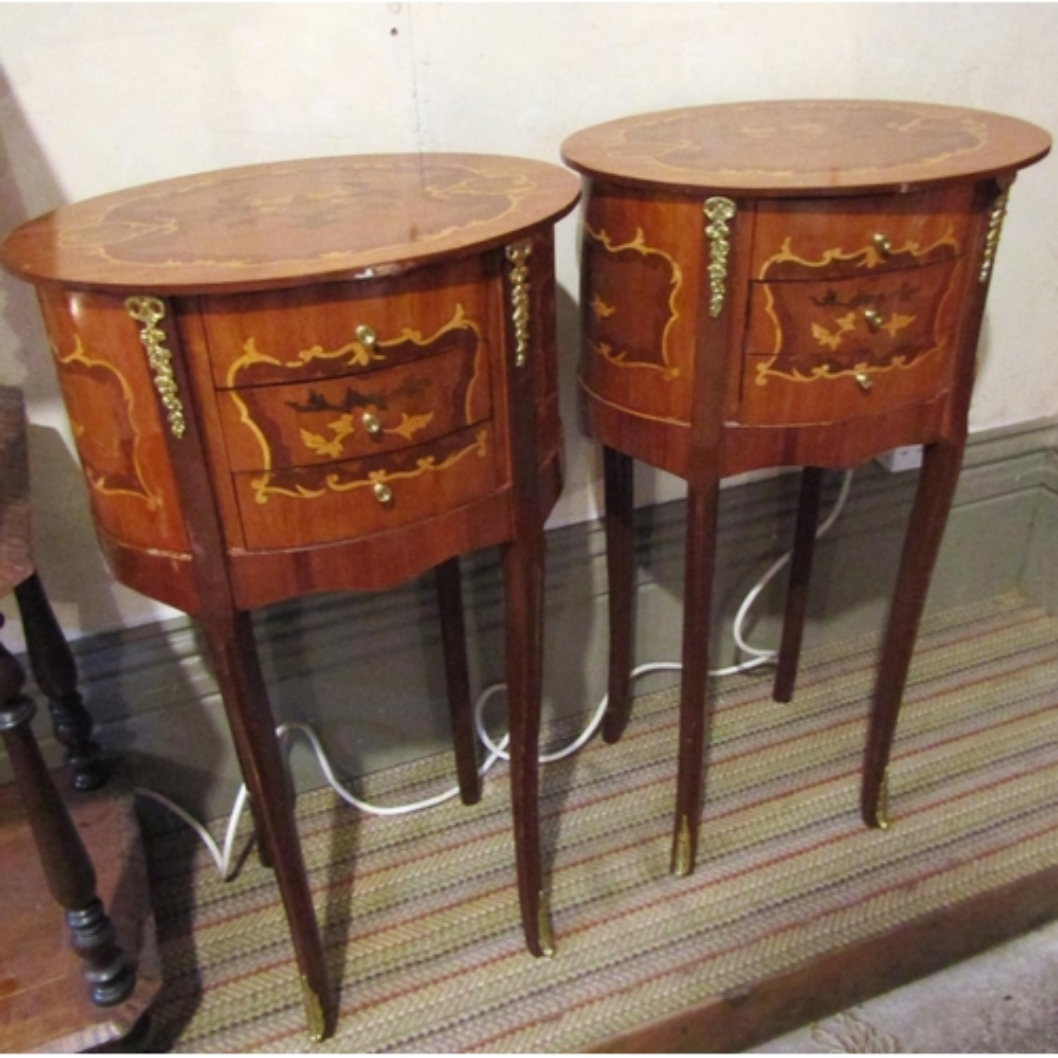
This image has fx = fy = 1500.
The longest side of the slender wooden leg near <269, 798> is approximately 0.41 m.
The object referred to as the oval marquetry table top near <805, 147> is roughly 0.47 m long.
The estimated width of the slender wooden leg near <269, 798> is 0.04 m.
